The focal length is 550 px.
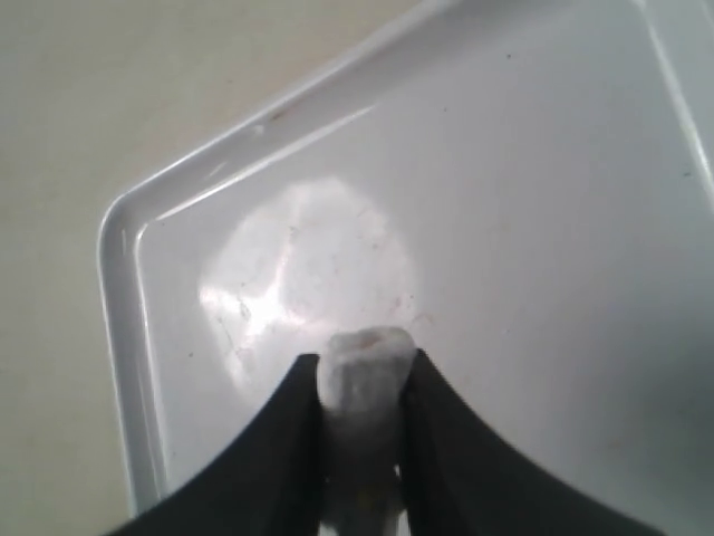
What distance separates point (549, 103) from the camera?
0.161 m

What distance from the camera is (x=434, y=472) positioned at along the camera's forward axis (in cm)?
7.6

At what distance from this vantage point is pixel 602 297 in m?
0.152

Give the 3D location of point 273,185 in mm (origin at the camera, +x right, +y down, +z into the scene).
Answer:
(-33, -24, 221)

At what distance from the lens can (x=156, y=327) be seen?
25.9cm

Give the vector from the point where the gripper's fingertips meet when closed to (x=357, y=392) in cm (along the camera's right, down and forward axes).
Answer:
(-0.1, -0.9, -2.9)

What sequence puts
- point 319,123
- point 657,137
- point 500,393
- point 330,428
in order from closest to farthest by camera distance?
point 330,428 < point 657,137 < point 500,393 < point 319,123

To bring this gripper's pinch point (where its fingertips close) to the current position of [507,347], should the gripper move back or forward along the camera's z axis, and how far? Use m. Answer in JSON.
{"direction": "forward", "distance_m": 0.046}

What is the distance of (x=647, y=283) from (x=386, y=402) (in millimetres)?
91

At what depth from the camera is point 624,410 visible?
148 mm

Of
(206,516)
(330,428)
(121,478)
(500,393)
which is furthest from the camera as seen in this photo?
(121,478)

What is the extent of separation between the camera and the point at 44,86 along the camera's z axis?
325 millimetres

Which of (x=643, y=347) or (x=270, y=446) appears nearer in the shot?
(x=270, y=446)

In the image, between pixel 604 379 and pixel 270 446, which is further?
pixel 604 379

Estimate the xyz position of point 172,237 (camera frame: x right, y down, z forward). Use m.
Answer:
(-0.085, -0.004, 0.256)

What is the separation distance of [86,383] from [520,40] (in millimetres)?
263

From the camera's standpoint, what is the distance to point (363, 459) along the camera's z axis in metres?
0.095

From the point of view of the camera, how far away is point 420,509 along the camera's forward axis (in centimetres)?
9.2

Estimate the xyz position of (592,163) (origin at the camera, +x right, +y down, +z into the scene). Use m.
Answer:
(0.066, -0.023, 0.154)

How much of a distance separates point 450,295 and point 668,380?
0.208 feet

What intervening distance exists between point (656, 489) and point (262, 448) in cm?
11.6

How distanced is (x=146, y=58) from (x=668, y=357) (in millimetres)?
254

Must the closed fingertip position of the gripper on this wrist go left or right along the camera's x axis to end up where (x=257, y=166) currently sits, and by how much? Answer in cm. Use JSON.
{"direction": "left", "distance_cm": 4.2}

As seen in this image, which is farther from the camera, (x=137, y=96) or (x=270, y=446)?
(x=137, y=96)

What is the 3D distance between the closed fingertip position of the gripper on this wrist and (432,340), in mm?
64

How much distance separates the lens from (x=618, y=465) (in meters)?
0.148

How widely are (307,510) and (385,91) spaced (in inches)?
5.67
